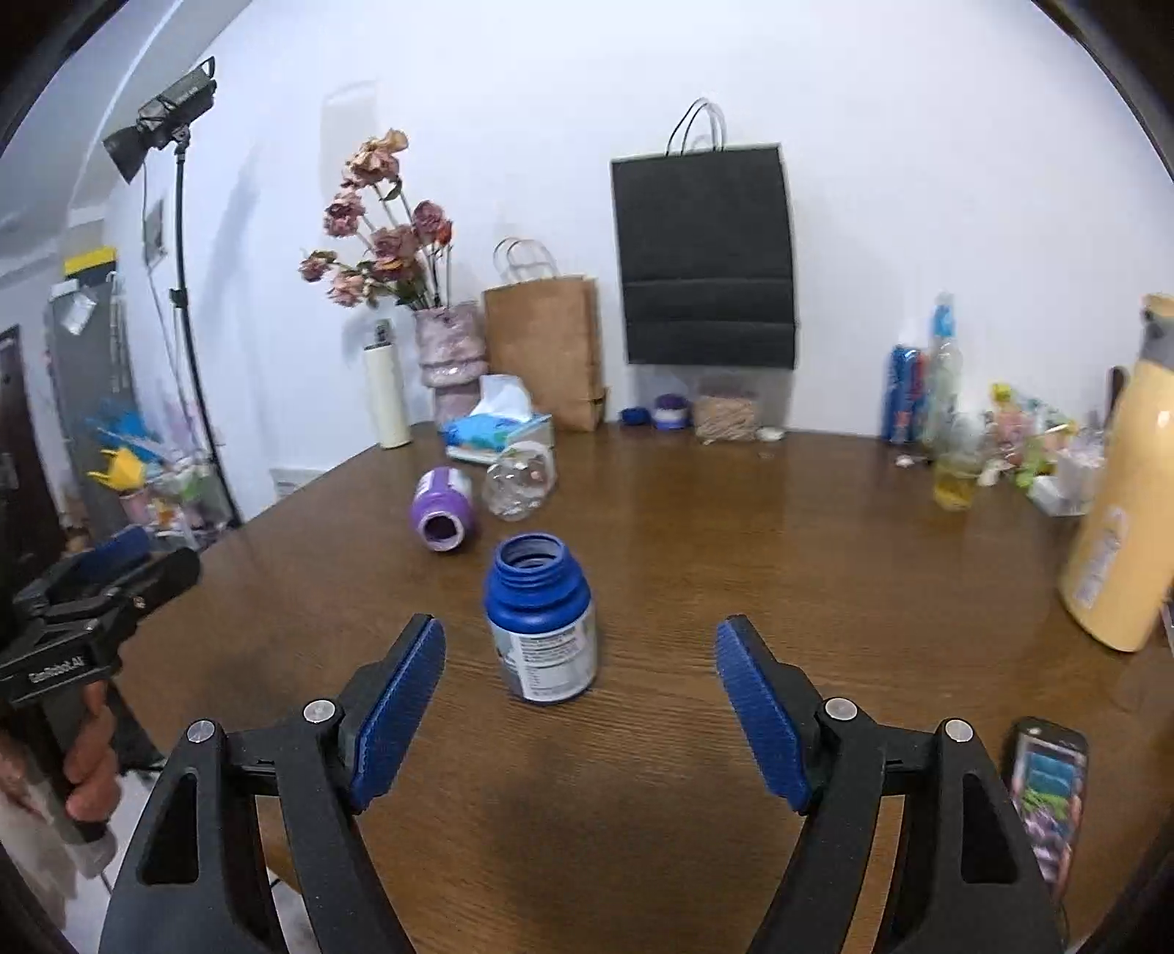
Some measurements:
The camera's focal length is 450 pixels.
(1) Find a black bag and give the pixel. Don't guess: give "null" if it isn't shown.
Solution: <705, 257>
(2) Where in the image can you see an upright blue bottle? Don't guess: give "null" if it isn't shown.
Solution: <541, 624>
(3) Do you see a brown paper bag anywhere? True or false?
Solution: true
